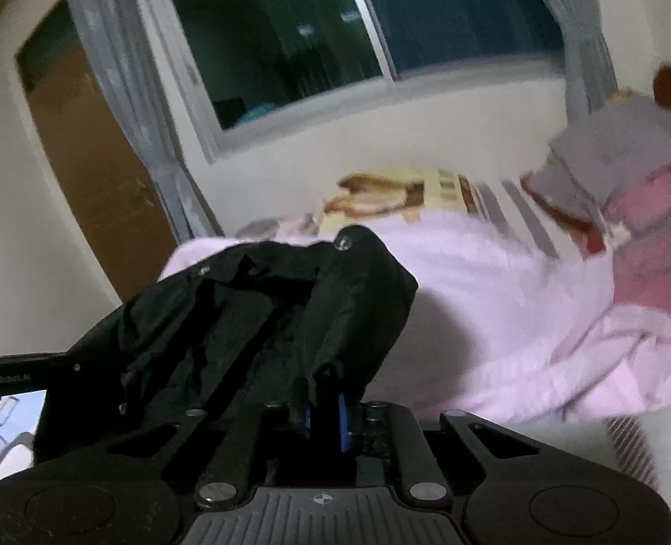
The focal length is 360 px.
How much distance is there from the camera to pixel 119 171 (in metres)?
1.64

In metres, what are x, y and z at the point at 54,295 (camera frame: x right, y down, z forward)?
(-1.838, 0.100, 1.803)

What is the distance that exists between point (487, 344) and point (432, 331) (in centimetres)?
5.8

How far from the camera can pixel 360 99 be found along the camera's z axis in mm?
1357

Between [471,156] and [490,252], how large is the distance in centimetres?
102.9

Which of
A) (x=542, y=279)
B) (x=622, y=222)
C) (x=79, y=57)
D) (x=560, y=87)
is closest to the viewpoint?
(x=542, y=279)

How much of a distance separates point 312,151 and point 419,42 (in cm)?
66.3

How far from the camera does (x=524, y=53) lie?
3.573 feet

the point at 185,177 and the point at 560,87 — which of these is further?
the point at 185,177

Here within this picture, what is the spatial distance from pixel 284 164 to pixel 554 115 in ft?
3.87

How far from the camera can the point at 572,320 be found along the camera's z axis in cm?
33.2

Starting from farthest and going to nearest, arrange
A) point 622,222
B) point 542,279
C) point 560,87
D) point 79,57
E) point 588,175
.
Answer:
point 79,57, point 560,87, point 588,175, point 622,222, point 542,279

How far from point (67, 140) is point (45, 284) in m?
0.94

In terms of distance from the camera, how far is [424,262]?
0.44 metres

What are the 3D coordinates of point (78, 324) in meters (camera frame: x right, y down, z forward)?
(-1.748, 0.313, 1.955)

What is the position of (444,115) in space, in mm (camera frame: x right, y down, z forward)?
(430, -629, 1276)

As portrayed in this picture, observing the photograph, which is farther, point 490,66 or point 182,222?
point 182,222

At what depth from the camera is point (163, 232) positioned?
175.6 centimetres

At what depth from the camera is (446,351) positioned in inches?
12.59

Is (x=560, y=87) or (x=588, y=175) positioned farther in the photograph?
(x=560, y=87)

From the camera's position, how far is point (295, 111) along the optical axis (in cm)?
143.8

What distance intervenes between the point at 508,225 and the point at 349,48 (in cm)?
96.0

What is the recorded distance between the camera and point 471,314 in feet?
1.17
